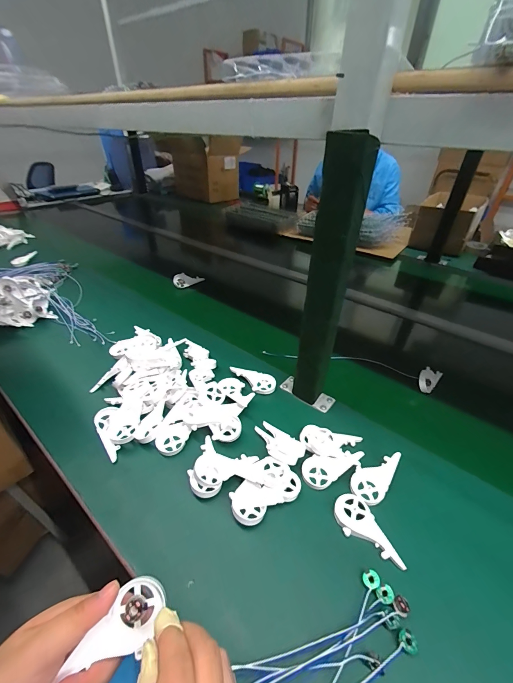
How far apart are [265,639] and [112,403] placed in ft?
1.30

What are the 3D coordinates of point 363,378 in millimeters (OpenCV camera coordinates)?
(232, 82, 633)

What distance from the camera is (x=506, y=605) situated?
0.32 m

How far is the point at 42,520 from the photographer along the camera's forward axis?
0.88 m

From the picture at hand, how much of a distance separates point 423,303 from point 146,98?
1.19 m

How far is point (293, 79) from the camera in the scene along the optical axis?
0.34 meters

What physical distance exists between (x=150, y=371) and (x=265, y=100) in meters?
0.46

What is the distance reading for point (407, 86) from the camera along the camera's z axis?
0.29 metres

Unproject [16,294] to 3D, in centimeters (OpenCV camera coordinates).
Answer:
(-56.9, -11.0, 69.3)

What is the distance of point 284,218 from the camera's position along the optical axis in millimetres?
1343

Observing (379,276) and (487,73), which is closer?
(487,73)

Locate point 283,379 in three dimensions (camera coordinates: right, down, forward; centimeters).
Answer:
(5.3, 7.7, 58.1)

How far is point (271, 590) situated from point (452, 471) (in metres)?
0.30

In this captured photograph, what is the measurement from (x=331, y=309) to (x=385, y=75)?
0.835 ft

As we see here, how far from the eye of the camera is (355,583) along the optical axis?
0.32 m

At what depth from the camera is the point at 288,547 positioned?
13.97 inches

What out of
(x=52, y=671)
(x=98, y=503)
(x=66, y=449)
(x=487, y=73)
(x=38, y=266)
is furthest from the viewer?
(x=38, y=266)

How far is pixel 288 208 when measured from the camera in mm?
1513

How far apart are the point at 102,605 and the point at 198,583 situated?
127mm

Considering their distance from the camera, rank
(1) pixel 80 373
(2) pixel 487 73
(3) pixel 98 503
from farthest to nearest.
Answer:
(1) pixel 80 373, (3) pixel 98 503, (2) pixel 487 73

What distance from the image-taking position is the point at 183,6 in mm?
1233

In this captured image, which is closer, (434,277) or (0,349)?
(0,349)

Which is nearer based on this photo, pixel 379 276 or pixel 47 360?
pixel 47 360
